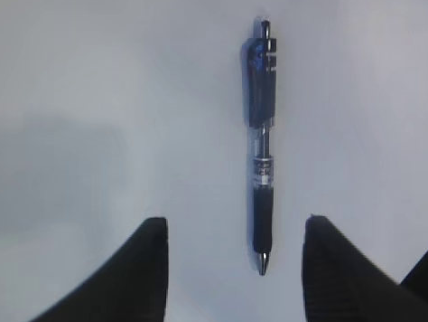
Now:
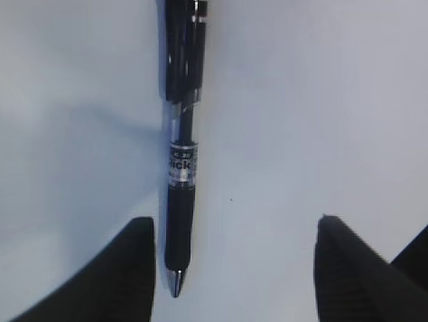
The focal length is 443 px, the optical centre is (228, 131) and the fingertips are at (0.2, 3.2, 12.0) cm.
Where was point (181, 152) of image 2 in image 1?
[262, 163]
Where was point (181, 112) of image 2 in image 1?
[261, 134]
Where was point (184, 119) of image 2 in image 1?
[263, 139]
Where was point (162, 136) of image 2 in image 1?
[248, 151]
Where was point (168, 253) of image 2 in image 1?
[255, 240]
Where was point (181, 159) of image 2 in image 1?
[262, 168]
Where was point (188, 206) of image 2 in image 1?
[268, 202]
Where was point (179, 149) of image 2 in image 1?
[260, 161]
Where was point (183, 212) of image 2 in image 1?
[265, 207]
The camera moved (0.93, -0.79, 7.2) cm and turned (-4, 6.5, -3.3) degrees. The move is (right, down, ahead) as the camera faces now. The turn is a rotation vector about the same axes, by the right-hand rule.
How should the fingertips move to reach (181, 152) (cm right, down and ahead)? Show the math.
In image 1: (262, 163)
Lens distortion: small
With the camera's turn undone = (262, 163) rotated by (4, -6.5, 3.3) degrees = (211, 132)
Parallax in x = 211 - 181 = 30 px
Pixels from centre = 211 - 228 = -17 px
Depth = (focal length * move right - pixels from centre * move ahead) / parallax = (443 * 0.93 - (-17) * 7.2) / 30 = (411.99 - (-122.4)) / 30 = 534.39 / 30 = 17.8 cm
Right of the camera = (x - centre x) * depth / focal length = (181 - 228) * 17.8 / 443 = -1.9 cm
Down from the camera = (y - centre y) * depth / focal length = (152 - 131) * 17.8 / 443 = 0.8 cm
From the fingertips = (right, down, depth) - fingertips = (-1.9, 0.8, 17.8) - (0.2, 3.2, 12.0) = (-2.1, -2.4, 5.8) cm
Would closing now pinch that exact spot? no
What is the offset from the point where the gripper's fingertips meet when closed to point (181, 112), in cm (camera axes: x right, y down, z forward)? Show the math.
In image 1: (261, 134)
Lens distortion: small
With the camera's turn undone = (261, 134) rotated by (4, -6.5, 3.3) degrees = (211, 103)
Parallax in x = 211 - 181 = 30 px
Pixels from centre = 211 - 228 = -17 px
Depth = (focal length * move right - pixels from centre * move ahead) / parallax = (443 * 0.93 - (-17) * 7.2) / 30 = (411.99 - (-122.4)) / 30 = 534.39 / 30 = 17.8 cm
Right of the camera = (x - centre x) * depth / focal length = (181 - 228) * 17.8 / 443 = -1.9 cm
Down from the camera = (y - centre y) * depth / focal length = (112 - 131) * 17.8 / 443 = -0.8 cm
From the fingertips = (right, down, depth) - fingertips = (-1.9, -0.8, 17.8) - (0.2, 3.2, 12.0) = (-2.1, -4.0, 5.8) cm
Would closing now pinch that exact spot? no
